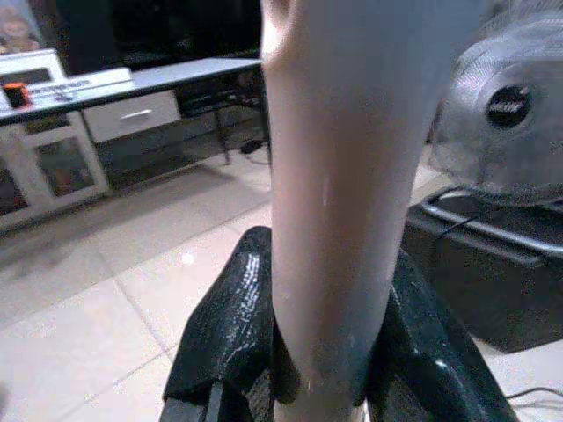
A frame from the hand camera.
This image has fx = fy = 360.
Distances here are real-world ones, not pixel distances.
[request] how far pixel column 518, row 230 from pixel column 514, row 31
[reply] 0.435 meters
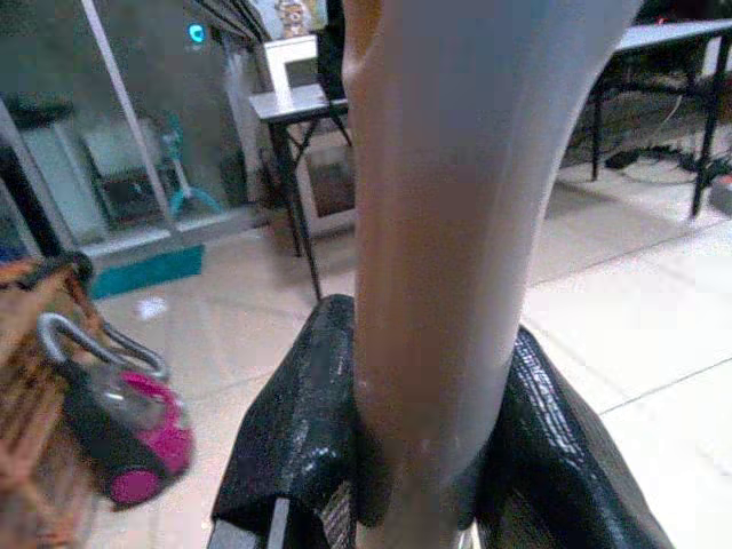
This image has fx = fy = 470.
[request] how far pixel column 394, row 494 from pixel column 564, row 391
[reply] 0.027 meters
